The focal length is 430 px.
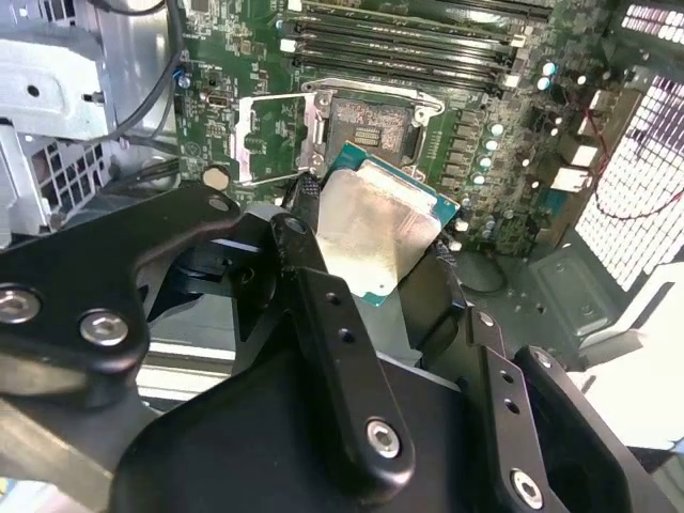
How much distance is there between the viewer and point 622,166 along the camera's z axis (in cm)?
27.2

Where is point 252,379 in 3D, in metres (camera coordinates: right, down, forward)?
(-0.014, 0.021, 0.069)

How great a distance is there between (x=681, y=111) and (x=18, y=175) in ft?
1.268

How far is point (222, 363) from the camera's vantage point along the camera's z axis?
0.246m

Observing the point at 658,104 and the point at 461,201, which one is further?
the point at 461,201

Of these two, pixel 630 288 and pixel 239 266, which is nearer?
pixel 239 266

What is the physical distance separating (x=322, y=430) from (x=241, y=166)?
0.243 metres

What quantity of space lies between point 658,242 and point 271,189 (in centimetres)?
26.3

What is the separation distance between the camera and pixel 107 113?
0.233m

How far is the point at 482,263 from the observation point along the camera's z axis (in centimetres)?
36.4

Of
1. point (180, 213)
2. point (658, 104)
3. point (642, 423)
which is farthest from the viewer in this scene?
point (642, 423)

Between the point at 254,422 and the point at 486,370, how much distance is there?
0.172ft

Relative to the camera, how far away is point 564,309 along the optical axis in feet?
0.921

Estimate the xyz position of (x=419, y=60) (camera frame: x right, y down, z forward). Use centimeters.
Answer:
(5.4, -13.1, 28.5)

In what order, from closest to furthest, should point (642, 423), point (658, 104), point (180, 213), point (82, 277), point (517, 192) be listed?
point (82, 277) → point (180, 213) → point (658, 104) → point (642, 423) → point (517, 192)

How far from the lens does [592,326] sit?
0.256m

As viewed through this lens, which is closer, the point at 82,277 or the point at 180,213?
the point at 82,277

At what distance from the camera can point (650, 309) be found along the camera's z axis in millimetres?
235

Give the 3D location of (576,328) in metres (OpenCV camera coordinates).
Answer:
(0.148, 0.046, 0.264)

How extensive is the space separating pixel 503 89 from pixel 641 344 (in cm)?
17.8

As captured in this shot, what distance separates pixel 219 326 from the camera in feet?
0.850

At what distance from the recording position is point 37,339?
0.054 m

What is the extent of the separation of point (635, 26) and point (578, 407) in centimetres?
25.8
